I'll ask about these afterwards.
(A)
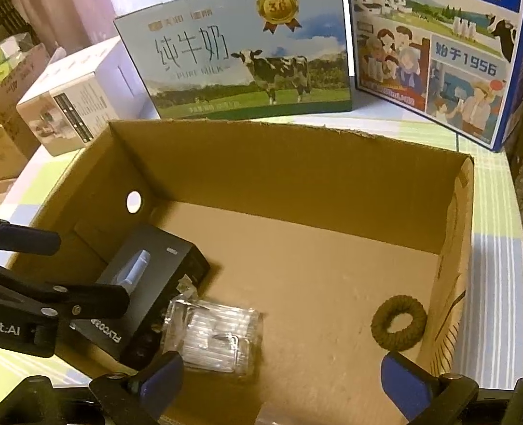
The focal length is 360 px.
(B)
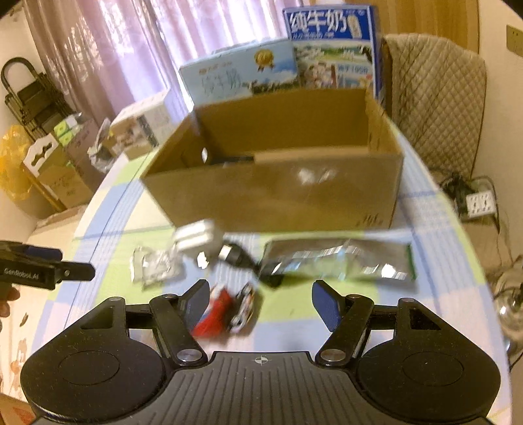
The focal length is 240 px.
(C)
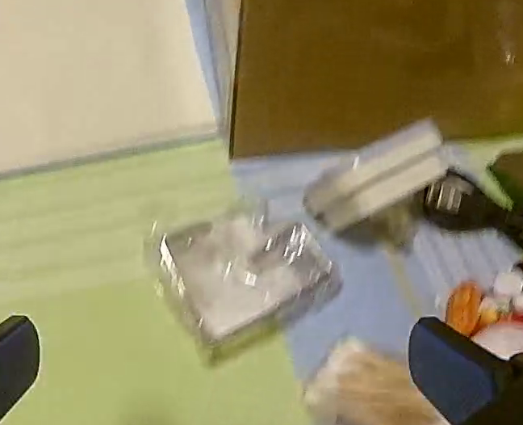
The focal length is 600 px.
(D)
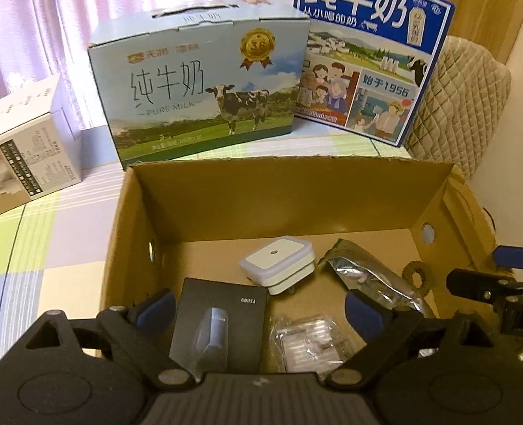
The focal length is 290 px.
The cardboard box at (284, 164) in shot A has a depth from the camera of 0.30m.
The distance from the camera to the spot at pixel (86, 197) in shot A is 0.33m.
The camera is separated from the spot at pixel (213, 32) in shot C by 0.35m.
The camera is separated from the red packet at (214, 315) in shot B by 0.25m.
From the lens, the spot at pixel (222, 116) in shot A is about 0.50m away.
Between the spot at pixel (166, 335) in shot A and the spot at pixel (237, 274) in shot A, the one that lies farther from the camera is the spot at pixel (237, 274) in shot A.
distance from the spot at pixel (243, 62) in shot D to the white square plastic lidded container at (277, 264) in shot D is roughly 0.25m
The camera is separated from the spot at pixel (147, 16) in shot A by 0.38m.
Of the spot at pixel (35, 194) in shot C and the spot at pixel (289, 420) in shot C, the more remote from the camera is the spot at pixel (35, 194) in shot C.
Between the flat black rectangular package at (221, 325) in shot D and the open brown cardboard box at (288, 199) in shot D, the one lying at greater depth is the open brown cardboard box.
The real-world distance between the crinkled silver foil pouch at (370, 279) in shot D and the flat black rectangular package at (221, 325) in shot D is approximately 0.15m.
